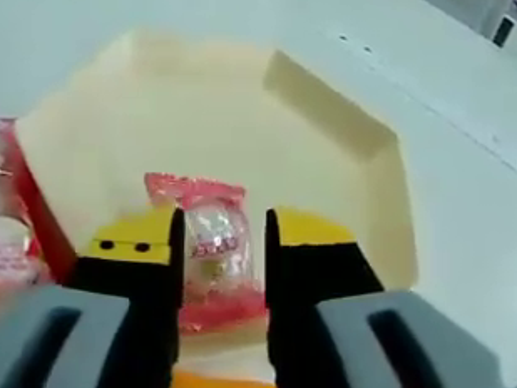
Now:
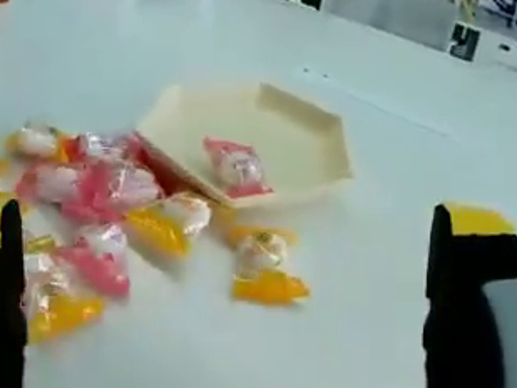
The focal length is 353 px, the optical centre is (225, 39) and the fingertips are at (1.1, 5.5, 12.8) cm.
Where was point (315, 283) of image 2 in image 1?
out of view
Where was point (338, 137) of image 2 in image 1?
[392, 169]
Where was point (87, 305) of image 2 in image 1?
out of view
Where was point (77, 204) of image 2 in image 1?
out of view
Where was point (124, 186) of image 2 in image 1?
out of view
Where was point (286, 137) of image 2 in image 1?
[306, 152]
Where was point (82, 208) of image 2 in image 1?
out of view
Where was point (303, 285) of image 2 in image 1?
out of view
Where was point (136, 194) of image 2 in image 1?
out of view
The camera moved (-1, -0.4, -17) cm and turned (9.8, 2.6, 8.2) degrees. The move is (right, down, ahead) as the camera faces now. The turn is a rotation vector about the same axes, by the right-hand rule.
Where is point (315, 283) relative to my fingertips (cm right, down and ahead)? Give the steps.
Match in image 1: out of view, so can't triangulate
Depth by eye ≈ 19.3 cm
Right of the camera ≈ 6.2 cm
Down from the camera ≈ 16.7 cm
Offset = (right, down, depth) - fingertips = (6.2, 16.7, 19.3) - (1.1, 5.5, 12.8) = (5.1, 11.2, 6.5) cm
Would the fingertips close on that exact spot? no
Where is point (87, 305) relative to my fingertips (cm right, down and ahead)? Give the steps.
Match in image 1: out of view, so can't triangulate
Depth by eye ≈ 14.3 cm
Right of the camera ≈ -7.6 cm
Down from the camera ≈ 14.8 cm
Offset = (right, down, depth) - fingertips = (-7.6, 14.8, 14.3) - (1.1, 5.5, 12.8) = (-8.7, 9.3, 1.5) cm
Would the fingertips close on that exact spot? no
